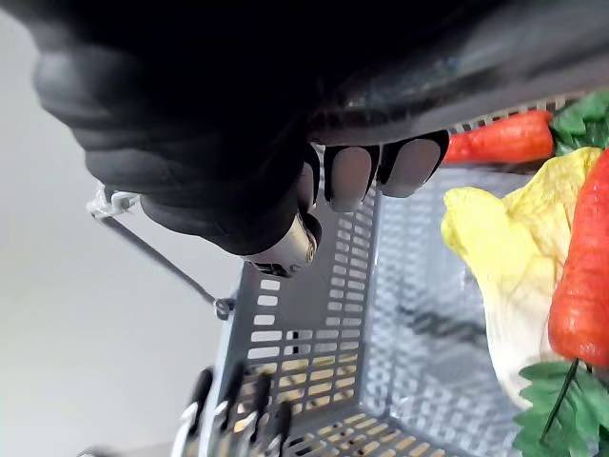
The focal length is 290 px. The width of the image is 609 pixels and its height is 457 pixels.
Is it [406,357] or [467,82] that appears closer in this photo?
[467,82]

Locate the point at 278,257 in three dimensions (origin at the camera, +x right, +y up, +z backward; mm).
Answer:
(-6, -7, -101)

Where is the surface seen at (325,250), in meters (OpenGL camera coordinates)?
(0.031, -0.012, -0.298)

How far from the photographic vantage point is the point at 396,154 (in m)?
0.091

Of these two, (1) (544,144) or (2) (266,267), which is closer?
(2) (266,267)

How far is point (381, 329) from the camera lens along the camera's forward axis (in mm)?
313

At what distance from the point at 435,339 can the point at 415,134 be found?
0.276 m

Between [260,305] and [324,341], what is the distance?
0.312 feet

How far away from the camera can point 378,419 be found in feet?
0.919

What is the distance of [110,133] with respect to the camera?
0.050 meters

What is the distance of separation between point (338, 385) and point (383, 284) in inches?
4.57

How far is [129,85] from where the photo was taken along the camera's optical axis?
1.65 inches

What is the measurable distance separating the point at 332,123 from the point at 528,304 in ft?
0.646

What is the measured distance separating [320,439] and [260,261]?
217mm

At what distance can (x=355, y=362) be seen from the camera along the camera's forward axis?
30.9cm

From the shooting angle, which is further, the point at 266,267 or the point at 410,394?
the point at 410,394

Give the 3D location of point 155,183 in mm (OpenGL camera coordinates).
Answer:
(-30, 12, -61)

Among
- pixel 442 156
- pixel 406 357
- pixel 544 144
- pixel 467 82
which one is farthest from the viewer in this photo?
pixel 406 357

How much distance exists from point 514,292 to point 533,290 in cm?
1.1

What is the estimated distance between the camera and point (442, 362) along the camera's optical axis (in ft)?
0.903

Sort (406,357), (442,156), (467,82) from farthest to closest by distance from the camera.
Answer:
(406,357)
(442,156)
(467,82)

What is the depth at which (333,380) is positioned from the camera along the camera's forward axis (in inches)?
11.50

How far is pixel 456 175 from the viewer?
0.292m
